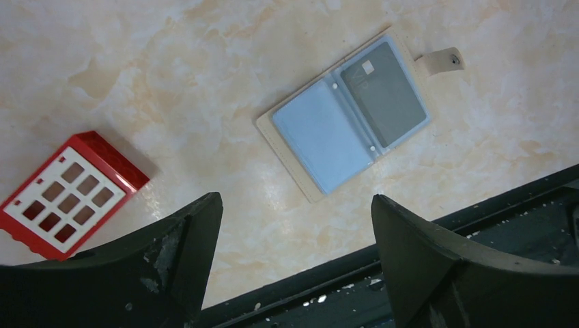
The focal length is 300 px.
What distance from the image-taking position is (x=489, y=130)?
0.32m

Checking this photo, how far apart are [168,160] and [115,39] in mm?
109

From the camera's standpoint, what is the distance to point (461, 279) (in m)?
0.07

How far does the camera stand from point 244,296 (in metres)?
0.31

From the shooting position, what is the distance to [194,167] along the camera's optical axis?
0.28m

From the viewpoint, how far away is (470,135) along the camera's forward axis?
31.3 cm

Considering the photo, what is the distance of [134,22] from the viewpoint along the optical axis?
242mm

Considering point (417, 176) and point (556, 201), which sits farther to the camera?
point (556, 201)

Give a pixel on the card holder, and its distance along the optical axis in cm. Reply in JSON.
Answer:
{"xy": [321, 137], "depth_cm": 27.8}

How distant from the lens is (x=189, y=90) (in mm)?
260

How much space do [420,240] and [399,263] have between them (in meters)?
0.02

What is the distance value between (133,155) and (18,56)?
11.3 cm

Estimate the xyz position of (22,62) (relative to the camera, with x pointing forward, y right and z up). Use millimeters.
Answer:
(236, -219, 82)

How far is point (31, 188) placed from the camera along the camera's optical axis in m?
0.23

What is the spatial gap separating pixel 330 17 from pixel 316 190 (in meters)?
0.16

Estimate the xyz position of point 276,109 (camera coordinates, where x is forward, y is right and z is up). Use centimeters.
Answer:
(27.0, -1.6, 5.0)

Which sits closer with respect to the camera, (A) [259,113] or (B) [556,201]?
(A) [259,113]

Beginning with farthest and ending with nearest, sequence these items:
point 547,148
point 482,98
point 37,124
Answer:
point 547,148 > point 482,98 > point 37,124
